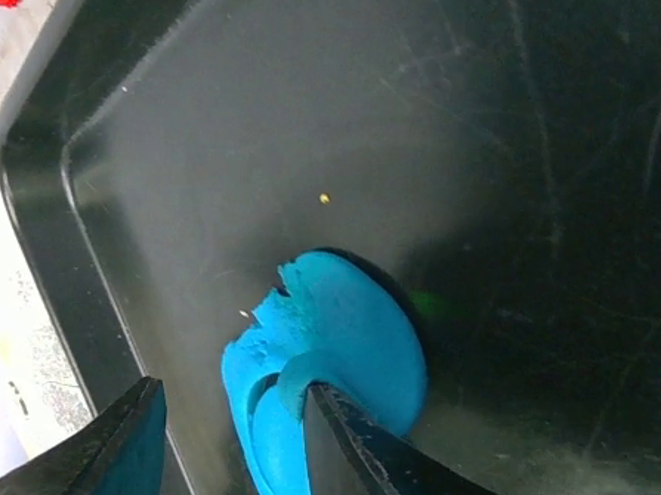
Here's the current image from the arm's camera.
Query: Find the left/right offset of the black tray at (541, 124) relative to the tips of the gripper.
Result: Right by 4.7 cm
